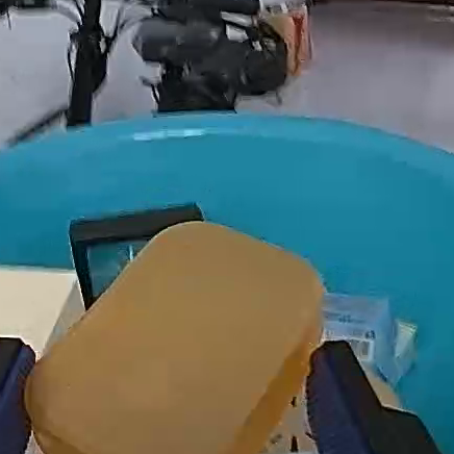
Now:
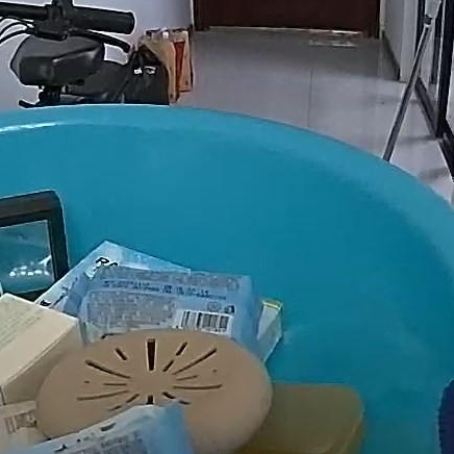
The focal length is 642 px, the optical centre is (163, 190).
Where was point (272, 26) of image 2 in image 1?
[390, 1]
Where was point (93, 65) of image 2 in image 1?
[214, 44]
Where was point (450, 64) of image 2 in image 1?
out of view
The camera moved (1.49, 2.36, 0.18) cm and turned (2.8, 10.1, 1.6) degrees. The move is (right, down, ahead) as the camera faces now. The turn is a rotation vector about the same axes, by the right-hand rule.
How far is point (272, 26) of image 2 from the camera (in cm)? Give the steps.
Match in image 1: (390, 1)
Lens distortion: too large to triangulate
Depth ≈ 395.4 cm
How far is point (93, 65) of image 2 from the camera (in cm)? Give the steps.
Match in image 1: (214, 44)
Lens distortion: small
With the camera's turn undone = (214, 44) rotated by (-2.8, -10.1, -1.6) degrees = (97, 77)
Parallax in y = 77 - 65 = 12 px
Pixels from centre = 77 - 190 = -113 px
Depth = (focal length * move down - pixels from centre * move ahead) / parallax = (642 * 2.36 - (-113) * 0.18) / 12 = (1515.12 - (-20.34)) / 12 = 1535.46 / 12 = 128.0 cm
